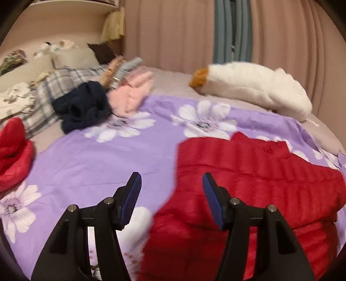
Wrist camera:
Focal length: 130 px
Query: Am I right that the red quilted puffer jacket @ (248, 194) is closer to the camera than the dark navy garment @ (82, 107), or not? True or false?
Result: true
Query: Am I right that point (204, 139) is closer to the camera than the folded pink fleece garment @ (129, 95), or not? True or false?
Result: true
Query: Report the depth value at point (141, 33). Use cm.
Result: 96.6 centimeters
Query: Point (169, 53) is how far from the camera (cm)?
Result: 103.3 centimeters
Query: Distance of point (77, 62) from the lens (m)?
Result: 0.697 meters
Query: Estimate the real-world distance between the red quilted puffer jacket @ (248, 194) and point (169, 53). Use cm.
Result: 126.1 centimeters
